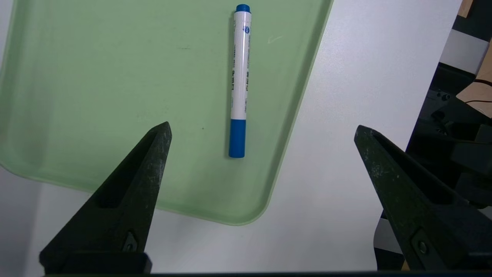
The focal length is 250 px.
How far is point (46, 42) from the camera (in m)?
0.229
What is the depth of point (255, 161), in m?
0.264
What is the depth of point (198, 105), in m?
0.251
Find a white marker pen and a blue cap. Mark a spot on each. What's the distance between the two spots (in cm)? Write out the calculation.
White marker pen: pixel (243, 14), depth ≈ 22.6 cm
Blue cap: pixel (238, 123), depth ≈ 24.2 cm
Offset in the image plane ≈ 10.0 cm
Depth offset = 24.2 − 22.6 = 1.6 cm
Distance = √(offset in the image plane² + depth offset²) = √(10.0² + 1.6²) = 10.1 cm
